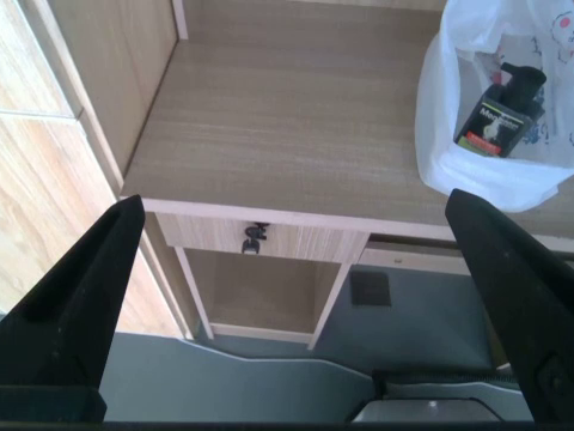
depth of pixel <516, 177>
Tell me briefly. Depth: 41.9 centimeters.
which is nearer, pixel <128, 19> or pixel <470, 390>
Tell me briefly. Pixel <128, 19> is nearer the lens.
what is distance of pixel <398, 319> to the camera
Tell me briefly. Estimated at 112.5 centimeters.
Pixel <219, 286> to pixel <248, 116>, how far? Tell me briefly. Close to 56.6 centimeters.
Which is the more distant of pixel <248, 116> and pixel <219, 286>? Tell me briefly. That's pixel <219, 286>.
